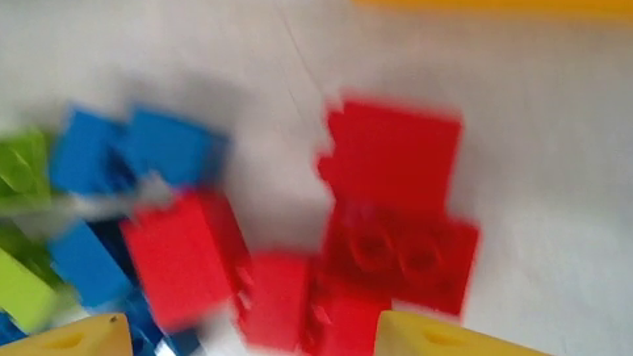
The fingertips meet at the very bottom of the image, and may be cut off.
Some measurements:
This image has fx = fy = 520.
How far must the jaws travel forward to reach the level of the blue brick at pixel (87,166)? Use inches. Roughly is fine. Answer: 4 inches
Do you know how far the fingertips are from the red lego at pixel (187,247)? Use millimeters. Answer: 88 millimeters
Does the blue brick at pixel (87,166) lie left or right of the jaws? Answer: left
